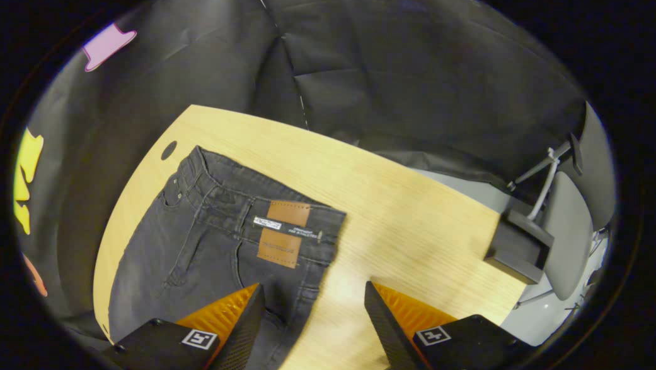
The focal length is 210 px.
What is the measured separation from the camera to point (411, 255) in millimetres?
161

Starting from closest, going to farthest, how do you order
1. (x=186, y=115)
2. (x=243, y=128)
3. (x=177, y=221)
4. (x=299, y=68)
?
1. (x=177, y=221)
2. (x=243, y=128)
3. (x=186, y=115)
4. (x=299, y=68)

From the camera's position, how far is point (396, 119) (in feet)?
2.68

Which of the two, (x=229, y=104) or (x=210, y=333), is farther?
(x=229, y=104)

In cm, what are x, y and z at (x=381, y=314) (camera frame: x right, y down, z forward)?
(3.5, 8.6, 9.6)

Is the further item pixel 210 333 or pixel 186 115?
pixel 186 115

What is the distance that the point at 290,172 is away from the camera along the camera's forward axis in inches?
8.73

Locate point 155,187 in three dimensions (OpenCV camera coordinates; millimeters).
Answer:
(-348, -7, 301)

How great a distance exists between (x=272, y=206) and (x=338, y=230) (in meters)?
0.07

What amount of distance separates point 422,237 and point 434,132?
0.82m

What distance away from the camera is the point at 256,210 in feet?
0.67

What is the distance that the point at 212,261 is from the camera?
0.18 metres

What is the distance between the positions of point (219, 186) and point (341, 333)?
0.755 ft

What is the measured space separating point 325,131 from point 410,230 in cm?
87.0

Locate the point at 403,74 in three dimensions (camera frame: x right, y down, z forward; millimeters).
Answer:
(287, -471, 615)

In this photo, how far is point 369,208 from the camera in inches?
7.41

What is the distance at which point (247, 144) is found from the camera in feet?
0.86

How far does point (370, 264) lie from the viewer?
0.16 metres

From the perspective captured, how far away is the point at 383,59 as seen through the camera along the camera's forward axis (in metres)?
0.58

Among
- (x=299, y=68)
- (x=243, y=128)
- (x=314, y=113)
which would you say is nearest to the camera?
(x=243, y=128)

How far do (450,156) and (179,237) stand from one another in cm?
110.0

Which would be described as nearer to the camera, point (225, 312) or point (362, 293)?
point (225, 312)

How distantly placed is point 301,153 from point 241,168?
0.262ft
